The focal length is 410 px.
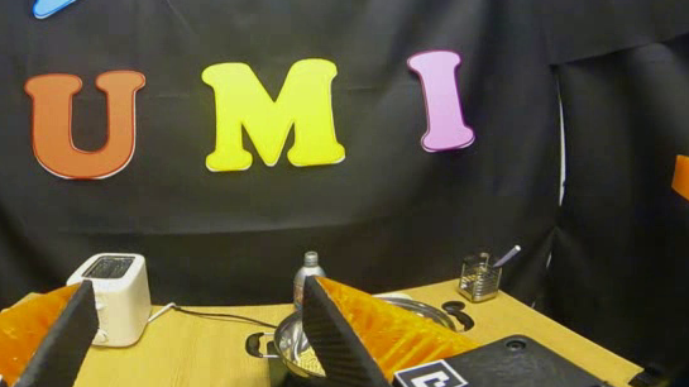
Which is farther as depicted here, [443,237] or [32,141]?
[443,237]

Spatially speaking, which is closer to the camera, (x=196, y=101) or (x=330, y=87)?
(x=196, y=101)

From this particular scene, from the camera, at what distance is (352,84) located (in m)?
1.02

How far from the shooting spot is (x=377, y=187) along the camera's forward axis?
103.9 centimetres

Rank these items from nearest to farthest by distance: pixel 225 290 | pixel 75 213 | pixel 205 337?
1. pixel 205 337
2. pixel 75 213
3. pixel 225 290

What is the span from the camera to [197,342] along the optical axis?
69.9 centimetres

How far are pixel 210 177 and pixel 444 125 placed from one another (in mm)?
628

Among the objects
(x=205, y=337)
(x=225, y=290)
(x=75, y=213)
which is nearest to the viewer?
(x=205, y=337)

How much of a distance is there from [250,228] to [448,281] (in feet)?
1.70

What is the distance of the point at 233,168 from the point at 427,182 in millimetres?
506

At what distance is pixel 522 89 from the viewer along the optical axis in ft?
3.59

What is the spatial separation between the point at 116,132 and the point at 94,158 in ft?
0.31

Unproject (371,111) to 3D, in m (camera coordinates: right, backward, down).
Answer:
(0.073, -1.030, -0.233)

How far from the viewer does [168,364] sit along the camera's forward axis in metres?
0.60

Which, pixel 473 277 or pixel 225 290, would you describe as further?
pixel 225 290

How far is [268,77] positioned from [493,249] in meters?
0.81

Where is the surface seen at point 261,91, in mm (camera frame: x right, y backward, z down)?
(-201, -946, -283)

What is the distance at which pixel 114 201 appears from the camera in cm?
84.8

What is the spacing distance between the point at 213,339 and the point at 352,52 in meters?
0.84

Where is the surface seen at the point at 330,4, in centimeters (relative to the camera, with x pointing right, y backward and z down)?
(-1.0, -98.2, -56.6)

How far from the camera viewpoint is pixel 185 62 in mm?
867

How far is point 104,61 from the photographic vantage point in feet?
2.60

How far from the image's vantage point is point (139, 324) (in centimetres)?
66.0
